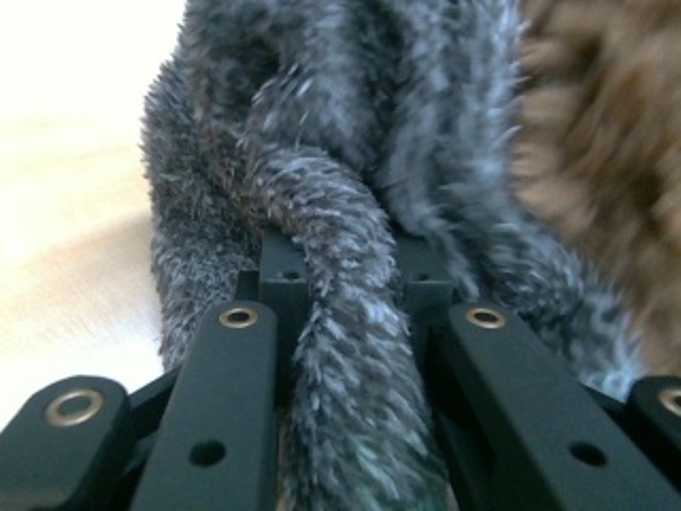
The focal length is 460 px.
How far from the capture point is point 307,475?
0.226 feet

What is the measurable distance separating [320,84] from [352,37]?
0.011m

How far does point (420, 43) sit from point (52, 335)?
0.422 feet

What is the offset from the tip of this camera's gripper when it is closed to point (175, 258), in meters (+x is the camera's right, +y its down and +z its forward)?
(-0.041, 0.005, 0.012)

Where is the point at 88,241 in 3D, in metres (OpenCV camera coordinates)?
(-0.085, -0.005, 0.150)

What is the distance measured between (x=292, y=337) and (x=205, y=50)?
0.227ft

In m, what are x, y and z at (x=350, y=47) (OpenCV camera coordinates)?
(0.002, -0.042, 0.093)

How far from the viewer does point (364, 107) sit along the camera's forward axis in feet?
0.315

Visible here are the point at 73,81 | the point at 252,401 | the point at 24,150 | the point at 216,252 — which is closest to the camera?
the point at 252,401

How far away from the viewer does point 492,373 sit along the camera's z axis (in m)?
0.065

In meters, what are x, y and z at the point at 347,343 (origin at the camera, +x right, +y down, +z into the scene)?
(0.001, 0.014, 0.075)

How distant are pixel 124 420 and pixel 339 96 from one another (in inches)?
2.78

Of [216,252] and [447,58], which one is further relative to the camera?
[216,252]

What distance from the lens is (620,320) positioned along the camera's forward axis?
0.099 metres

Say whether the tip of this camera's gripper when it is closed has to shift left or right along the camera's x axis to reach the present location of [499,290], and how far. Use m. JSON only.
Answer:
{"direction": "right", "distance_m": 0.037}

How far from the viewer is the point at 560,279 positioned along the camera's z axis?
0.098 m

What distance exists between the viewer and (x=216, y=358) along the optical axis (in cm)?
6.5

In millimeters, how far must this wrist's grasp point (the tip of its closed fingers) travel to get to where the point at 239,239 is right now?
26

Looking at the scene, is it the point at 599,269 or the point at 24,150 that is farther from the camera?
the point at 24,150

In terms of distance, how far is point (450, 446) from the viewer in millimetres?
71

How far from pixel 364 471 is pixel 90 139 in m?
0.163

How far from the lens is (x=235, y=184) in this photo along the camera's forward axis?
111 millimetres

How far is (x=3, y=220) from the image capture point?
0.480ft

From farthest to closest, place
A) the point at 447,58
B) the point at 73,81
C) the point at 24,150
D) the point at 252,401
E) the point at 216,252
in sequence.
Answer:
the point at 73,81
the point at 24,150
the point at 216,252
the point at 447,58
the point at 252,401

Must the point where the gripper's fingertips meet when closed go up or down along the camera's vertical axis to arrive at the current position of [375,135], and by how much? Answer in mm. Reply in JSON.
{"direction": "up", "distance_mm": 21}

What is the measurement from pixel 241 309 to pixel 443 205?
4.8 centimetres

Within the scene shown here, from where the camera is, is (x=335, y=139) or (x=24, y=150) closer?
(x=335, y=139)
